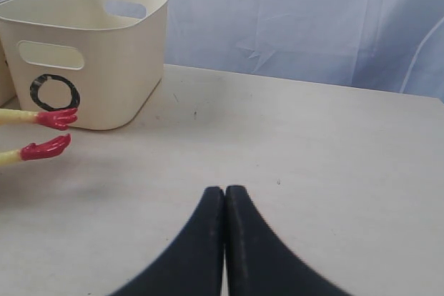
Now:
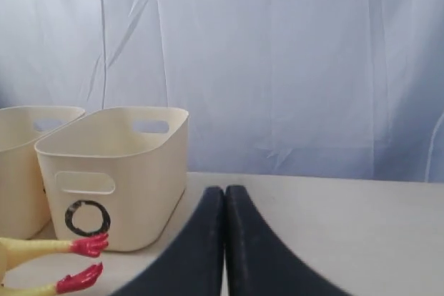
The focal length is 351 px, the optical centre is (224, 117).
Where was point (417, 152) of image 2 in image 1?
[398, 65]
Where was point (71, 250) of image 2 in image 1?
[36, 121]
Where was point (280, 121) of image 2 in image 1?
[267, 20]
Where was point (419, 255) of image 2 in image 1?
[383, 156]
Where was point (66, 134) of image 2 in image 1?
[30, 3]
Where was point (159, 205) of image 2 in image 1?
[133, 89]
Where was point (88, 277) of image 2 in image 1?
[54, 147]
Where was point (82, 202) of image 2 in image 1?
[48, 76]
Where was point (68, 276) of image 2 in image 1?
[33, 144]
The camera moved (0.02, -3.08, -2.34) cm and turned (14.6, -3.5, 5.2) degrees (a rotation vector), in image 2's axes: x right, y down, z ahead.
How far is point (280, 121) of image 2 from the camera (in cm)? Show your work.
In image 1: (267, 20)
Lens distortion: small
With the camera's turn undone = (267, 20) rotated by (-14.6, 3.5, -5.2) degrees = (282, 107)
Disparity in y = 107 - 121 = -14 px
Pixels from centre = 107 - 117 = -10 px
Depth = (focal length · move down - pixels from centre · move ahead) / disparity = (351 · (-3.08) - (-10) · (-2.34)) / (-14) = (-1081.08 - 23.4) / (-14) = -1104.48 / (-14) = 78.9 cm
